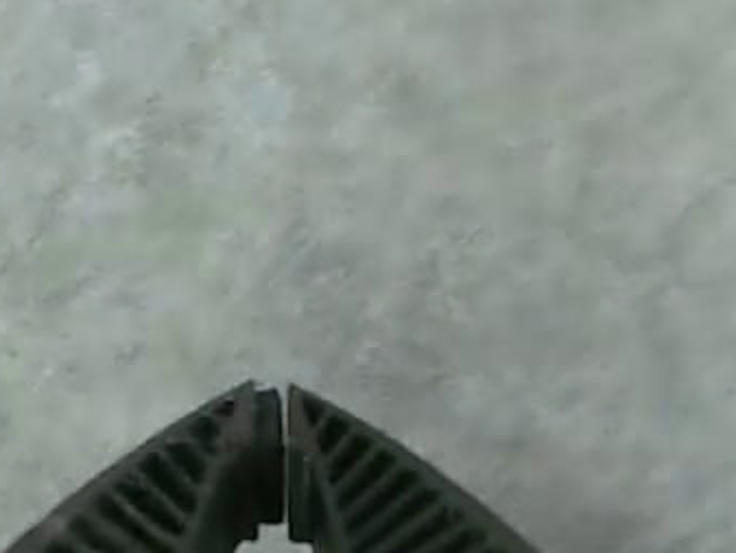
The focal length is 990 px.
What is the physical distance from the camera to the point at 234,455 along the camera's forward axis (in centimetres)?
11.7

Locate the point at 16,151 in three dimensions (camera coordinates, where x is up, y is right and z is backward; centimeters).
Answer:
(2.3, -6.4, -17.9)

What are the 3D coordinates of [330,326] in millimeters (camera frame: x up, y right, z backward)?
(-9, -7, -177)

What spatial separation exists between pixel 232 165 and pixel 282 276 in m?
0.02

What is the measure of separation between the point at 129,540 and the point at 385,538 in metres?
0.03

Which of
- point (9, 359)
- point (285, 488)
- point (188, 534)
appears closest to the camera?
point (188, 534)

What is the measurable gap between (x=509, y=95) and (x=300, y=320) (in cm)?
6.1

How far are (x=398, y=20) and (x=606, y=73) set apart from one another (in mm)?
42

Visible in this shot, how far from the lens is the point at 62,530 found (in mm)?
101

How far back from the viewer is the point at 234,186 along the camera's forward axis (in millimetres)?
182

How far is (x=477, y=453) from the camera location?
6.83 inches

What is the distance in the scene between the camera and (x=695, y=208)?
191mm

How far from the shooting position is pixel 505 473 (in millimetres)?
173

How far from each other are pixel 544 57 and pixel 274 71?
5.3cm

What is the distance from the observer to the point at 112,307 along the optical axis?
173 mm

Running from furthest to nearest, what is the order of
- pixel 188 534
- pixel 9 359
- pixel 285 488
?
pixel 9 359 > pixel 285 488 > pixel 188 534

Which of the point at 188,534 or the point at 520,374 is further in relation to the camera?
the point at 520,374

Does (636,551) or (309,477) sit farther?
(636,551)

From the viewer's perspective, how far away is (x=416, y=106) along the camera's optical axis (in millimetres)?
191

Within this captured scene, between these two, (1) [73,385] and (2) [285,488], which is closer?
(2) [285,488]

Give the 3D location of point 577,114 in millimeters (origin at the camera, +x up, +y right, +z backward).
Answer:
(31, 41, -194)

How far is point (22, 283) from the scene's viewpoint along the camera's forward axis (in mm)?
173

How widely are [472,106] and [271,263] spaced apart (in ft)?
0.17
